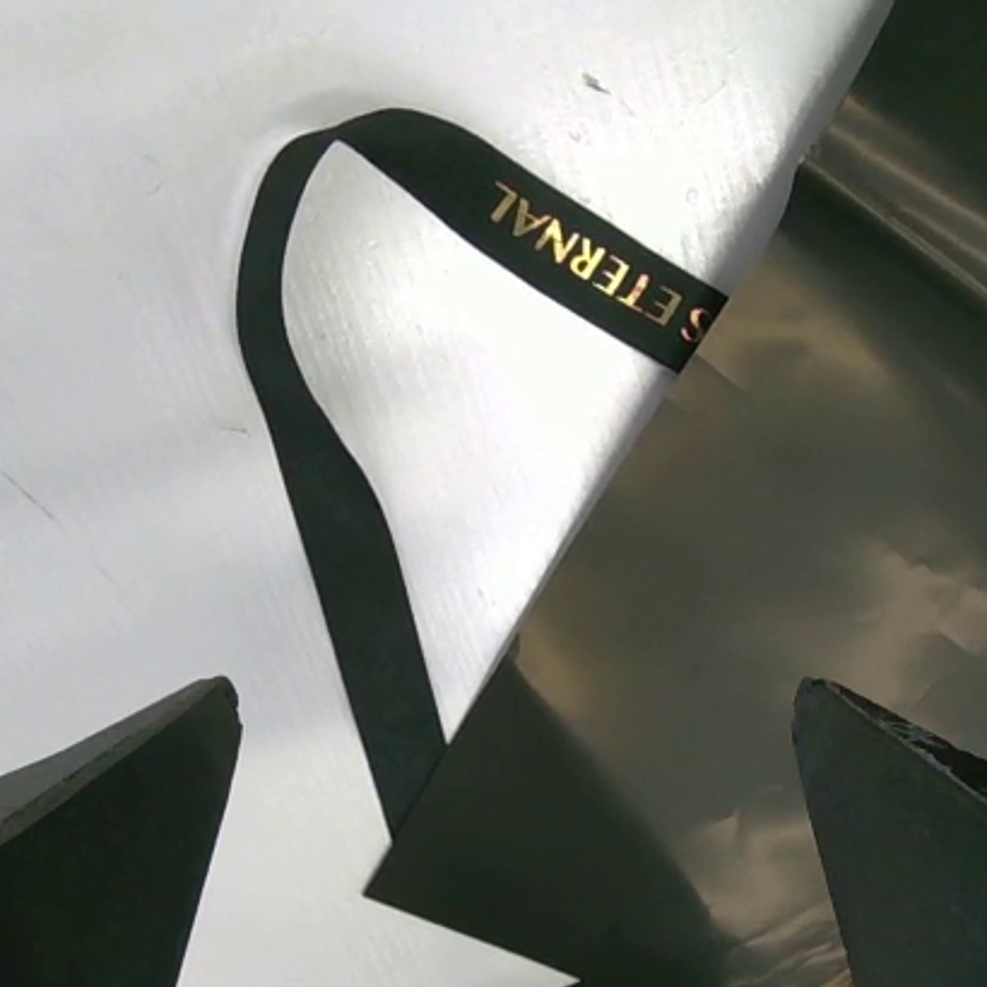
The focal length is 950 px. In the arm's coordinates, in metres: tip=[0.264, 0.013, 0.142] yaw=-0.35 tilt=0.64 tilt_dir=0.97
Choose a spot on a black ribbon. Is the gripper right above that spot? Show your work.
Black ribbon: at (487, 198)
Going straight down, the gripper lands at: (434, 531)
Error right in the picture: about 0.015 m
Error up in the picture: about 0.090 m
Picture right, in the arm's axes = (cos(yaw), sin(yaw)) = (cos(-0.35), sin(-0.35)) = (0.939, -0.343)
Picture up, in the arm's axes = (-sin(yaw), cos(yaw)) = (0.343, 0.939)
Move = error right * picture right + error up * picture up = 0.015 * (0.939, -0.343) + 0.090 * (0.343, 0.939) = (0.045, 0.079) m
New position = tip + move = (0.264, 0.013) + (0.045, 0.079) = (0.309, 0.092) m
Length of the move = sqrt(0.045^2 + 0.079^2) = 0.091 m
Lined up (within 0.02 m)? 0.091 >= 0.02, so no
